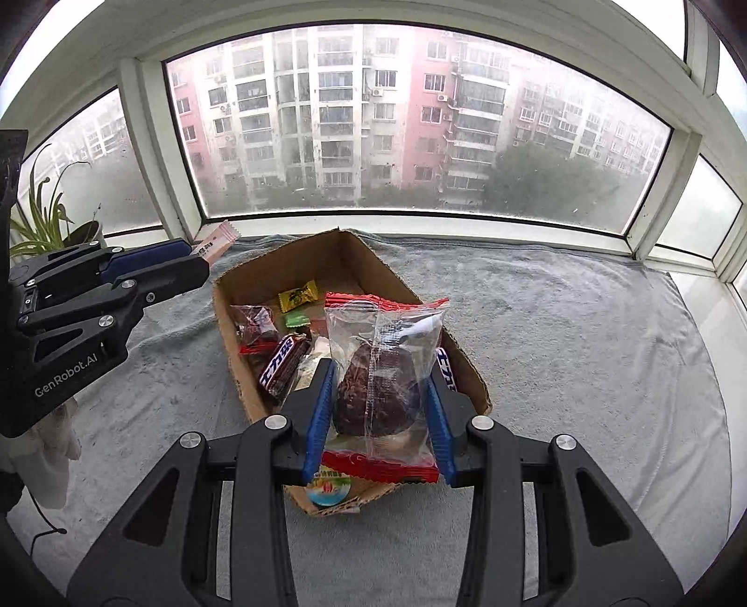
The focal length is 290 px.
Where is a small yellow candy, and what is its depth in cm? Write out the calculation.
Position in the image: (299, 295)
Opposite edges: (278, 304), (317, 289)
Apparent size = √((317 - 278)² + (304 - 289)²) = 42 px
Real size ≈ 4.9 cm
Depth = focal length × real size / apparent size = 290 × 4.9 / 42 = 33.8 cm
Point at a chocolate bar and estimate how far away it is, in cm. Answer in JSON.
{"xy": [282, 362], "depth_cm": 23.7}
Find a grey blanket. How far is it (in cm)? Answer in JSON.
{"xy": [583, 350], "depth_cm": 29.1}
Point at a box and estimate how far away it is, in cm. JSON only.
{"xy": [233, 336], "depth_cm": 25.6}
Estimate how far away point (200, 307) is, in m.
0.32
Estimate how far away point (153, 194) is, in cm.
29.6
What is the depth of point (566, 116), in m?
0.28
